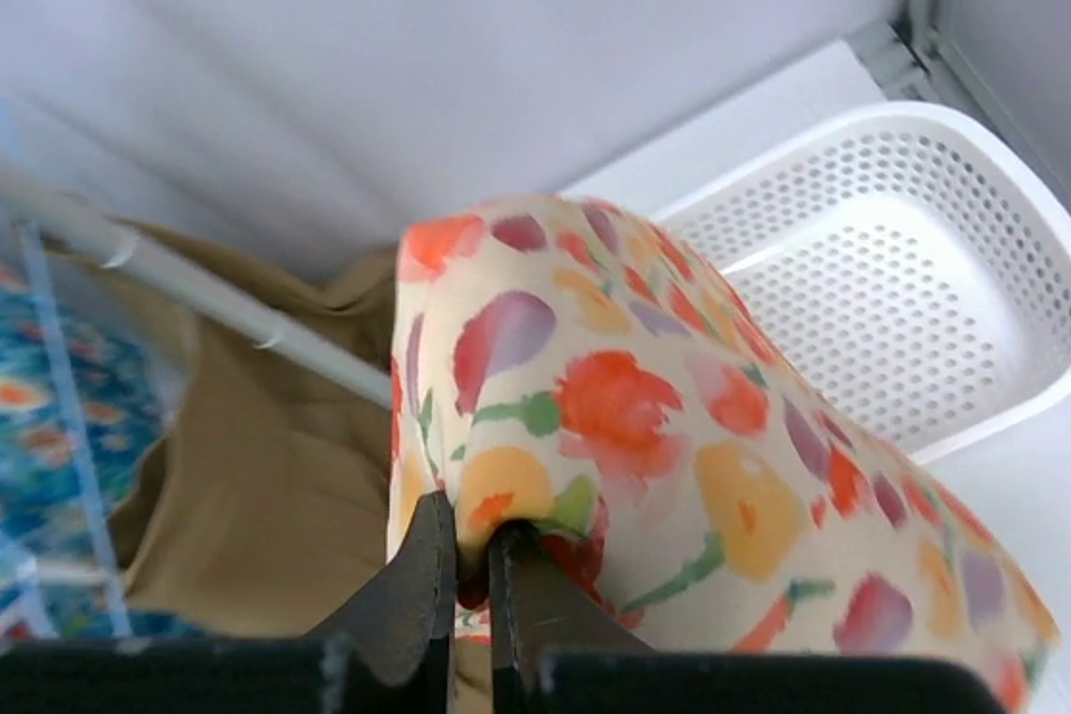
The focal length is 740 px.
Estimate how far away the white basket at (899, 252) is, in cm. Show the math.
Real span ≈ 24.7 cm
Opposite edges: (793, 141), (1045, 408)
Apparent span = √((1045 - 793)² + (408 - 141)²) = 367 px
Distance = focal length · real span / apparent span = 740 · 24.7 / 367 = 49.8 cm
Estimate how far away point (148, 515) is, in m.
0.402
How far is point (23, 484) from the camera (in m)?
0.417
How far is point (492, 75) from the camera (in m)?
0.570
